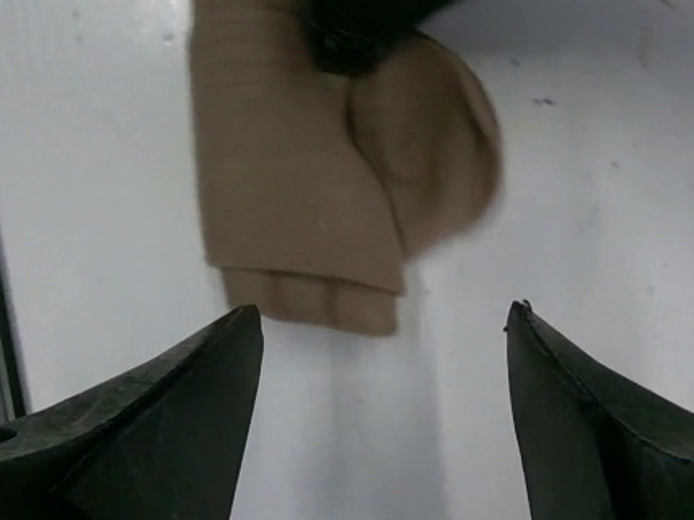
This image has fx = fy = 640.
How distant is the ribbed tan-brown sock at pixel 295,209 from the gripper fingertips? Measure in inches. Return JSON. Answer: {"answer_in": 1.9}
